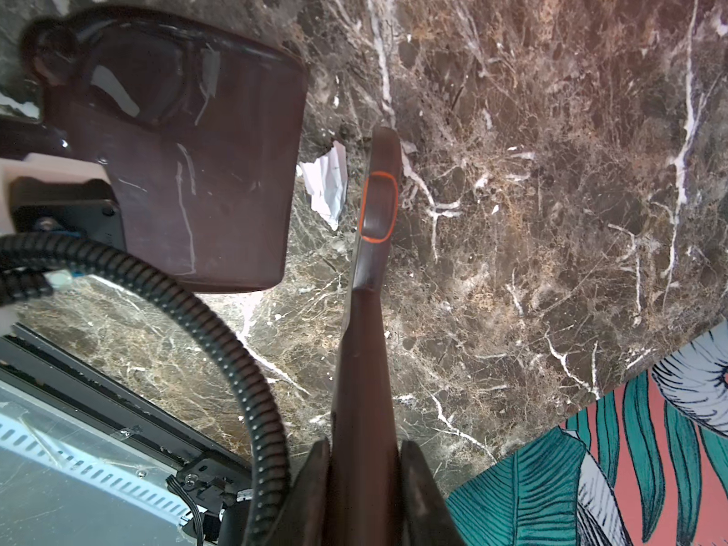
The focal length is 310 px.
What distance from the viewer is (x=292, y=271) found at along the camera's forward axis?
0.278 meters

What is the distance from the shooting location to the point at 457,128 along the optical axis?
255 mm

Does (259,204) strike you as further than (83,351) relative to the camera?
No

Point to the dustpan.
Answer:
[193,189]

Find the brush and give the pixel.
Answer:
[378,208]

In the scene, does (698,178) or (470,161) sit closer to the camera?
(470,161)

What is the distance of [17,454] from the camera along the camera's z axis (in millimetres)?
296

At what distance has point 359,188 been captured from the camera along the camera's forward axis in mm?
260

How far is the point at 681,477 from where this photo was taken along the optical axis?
40.0cm

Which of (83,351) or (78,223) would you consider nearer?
(78,223)

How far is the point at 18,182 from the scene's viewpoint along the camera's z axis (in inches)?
4.45

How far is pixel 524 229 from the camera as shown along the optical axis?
30.6cm

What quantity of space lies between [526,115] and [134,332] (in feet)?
1.260

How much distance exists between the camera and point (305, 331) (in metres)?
0.307

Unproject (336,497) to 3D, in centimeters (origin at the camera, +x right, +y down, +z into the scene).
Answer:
(-0.7, 5.2, 7.4)

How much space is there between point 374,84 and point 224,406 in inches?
12.75

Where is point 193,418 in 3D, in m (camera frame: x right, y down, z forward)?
(-0.184, 0.147, 0.324)

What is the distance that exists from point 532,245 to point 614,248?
103mm

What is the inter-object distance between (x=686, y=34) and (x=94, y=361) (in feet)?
1.883
